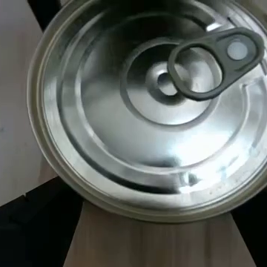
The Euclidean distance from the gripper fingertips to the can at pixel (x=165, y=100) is 4.5 cm.
